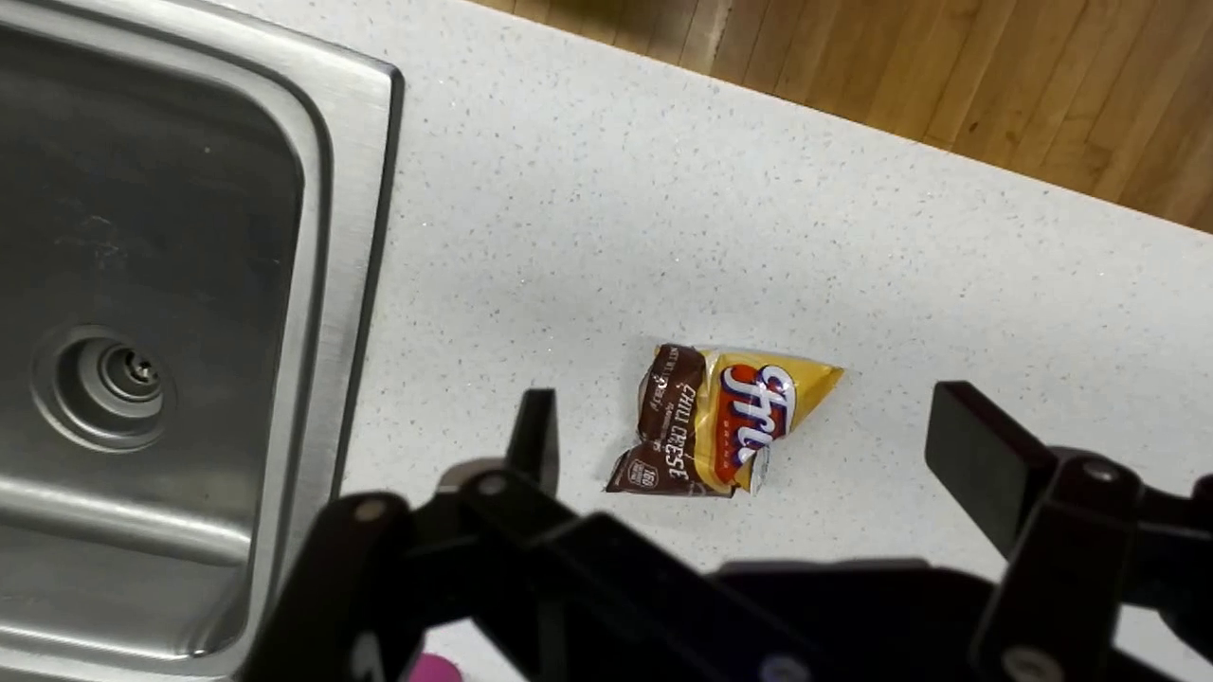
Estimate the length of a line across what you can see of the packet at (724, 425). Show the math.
Actual size ≈ 9.1 cm
Opposite edges: (718, 495), (732, 350)
Size in the image = sqrt((732 - 718)^2 + (495 - 350)^2) = 146 px
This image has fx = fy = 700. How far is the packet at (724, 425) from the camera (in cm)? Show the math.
Distance from the camera = focal length * actual size / size in the image = 700 * 9.1 / 146 = 43.6 cm
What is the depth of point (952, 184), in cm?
42.3
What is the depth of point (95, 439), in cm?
58.6
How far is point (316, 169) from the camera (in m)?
0.397
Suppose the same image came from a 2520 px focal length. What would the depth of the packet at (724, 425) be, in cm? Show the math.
Distance from the camera = focal length * actual size / size in the image = 2520 * 9.1 / 146 = 157.1 cm
